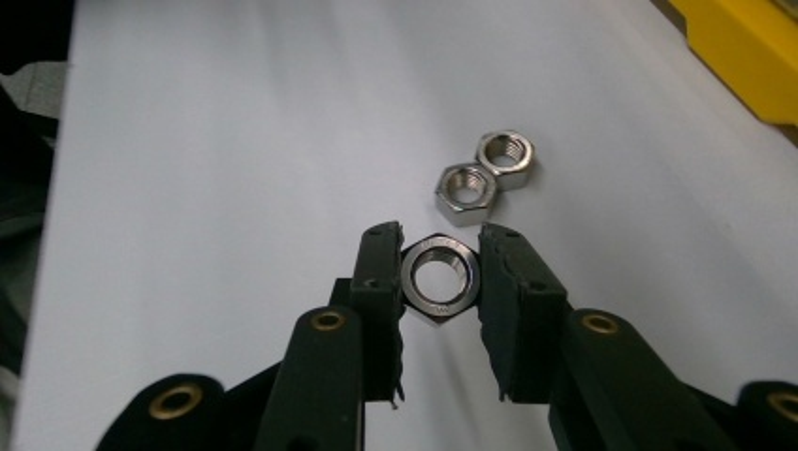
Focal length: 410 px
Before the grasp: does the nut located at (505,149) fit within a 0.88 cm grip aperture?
no
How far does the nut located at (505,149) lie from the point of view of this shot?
~0.159 m
